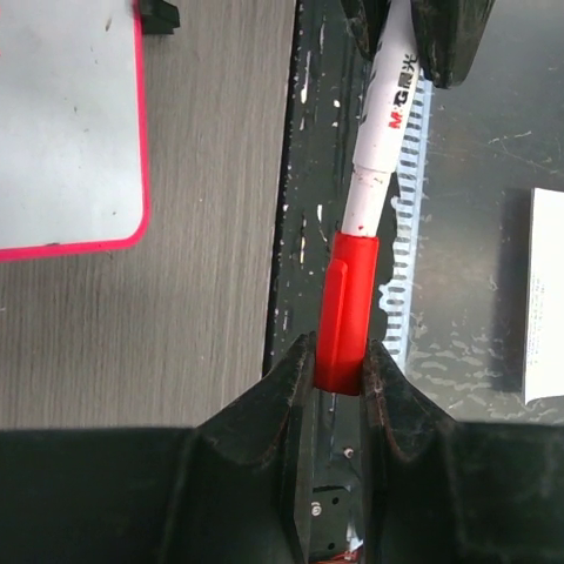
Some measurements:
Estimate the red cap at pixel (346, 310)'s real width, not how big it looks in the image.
0.012 m.
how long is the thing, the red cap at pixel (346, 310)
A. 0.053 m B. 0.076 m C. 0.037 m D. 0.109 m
C.
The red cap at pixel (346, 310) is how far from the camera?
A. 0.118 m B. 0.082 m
A.
